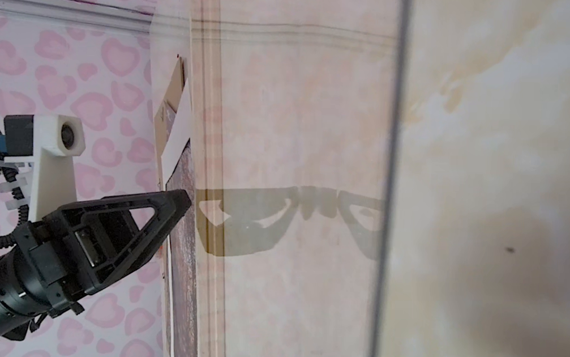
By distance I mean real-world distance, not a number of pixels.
The straight-line distance between the point at [466, 211] and the point at [51, 56] is 919mm.
The straight-line distance between the point at [303, 286] and the point at [38, 105] is 825mm.
The straight-line distance between the point at [471, 332] and the point at [497, 24] is 73mm.
Of the point at [471, 332] and the point at [303, 286], the one nearer the lens is the point at [471, 332].
Comparing the point at [38, 105] with the point at [454, 137], the object at greater depth is the point at [38, 105].
The estimated depth of the point at [51, 56] from the camera is 824mm.
The point at [466, 211] has a depth from the camera of 97mm.
